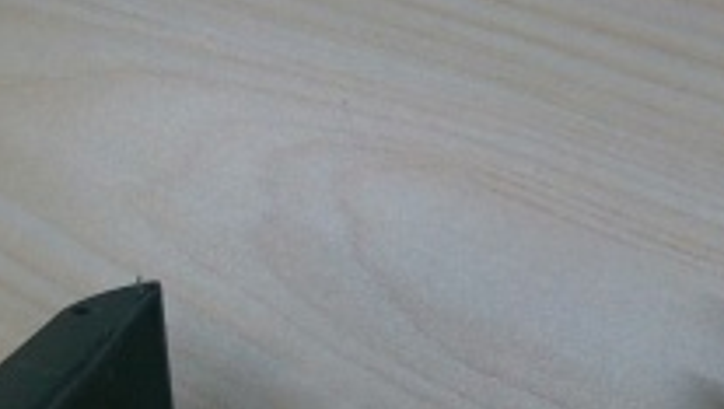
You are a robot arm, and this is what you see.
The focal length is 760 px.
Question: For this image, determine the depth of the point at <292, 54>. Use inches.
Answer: 6 inches

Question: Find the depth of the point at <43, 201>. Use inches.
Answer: 6 inches

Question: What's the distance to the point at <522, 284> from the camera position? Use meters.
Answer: 0.13 meters

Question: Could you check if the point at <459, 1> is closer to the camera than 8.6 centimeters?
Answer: no

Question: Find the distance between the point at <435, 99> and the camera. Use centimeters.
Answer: 16 centimeters

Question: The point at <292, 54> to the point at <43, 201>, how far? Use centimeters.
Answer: 6 centimeters

